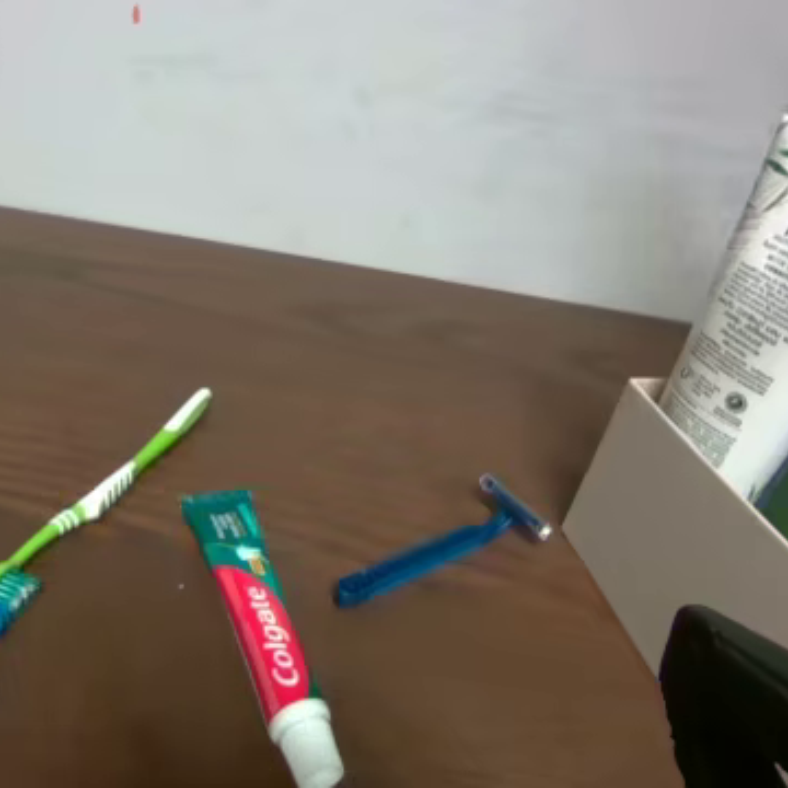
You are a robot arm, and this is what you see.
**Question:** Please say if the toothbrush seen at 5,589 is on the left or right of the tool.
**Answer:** Left for the toothbrush seen at 5,589.

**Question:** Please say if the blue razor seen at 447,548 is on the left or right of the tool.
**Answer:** Right for the blue razor seen at 447,548.

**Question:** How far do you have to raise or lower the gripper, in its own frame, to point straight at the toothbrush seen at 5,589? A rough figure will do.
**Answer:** It's 12 centimetres down in the gripper's frame.

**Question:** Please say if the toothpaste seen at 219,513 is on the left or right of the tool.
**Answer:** Left for the toothpaste seen at 219,513.

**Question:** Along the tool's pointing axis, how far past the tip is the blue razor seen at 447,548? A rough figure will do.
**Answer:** About 20 centimetres, forward only.

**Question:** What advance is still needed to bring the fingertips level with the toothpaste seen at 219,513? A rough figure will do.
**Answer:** About 20 centimetres.

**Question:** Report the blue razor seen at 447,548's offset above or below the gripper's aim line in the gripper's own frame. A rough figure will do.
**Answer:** The gripper should go 14 centimetres down.

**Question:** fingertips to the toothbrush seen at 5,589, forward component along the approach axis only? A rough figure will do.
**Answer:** Something like 14 centimetres.

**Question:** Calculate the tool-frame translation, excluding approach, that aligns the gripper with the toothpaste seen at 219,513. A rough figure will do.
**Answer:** Move 4 centimetres left and 12 centimetres down.

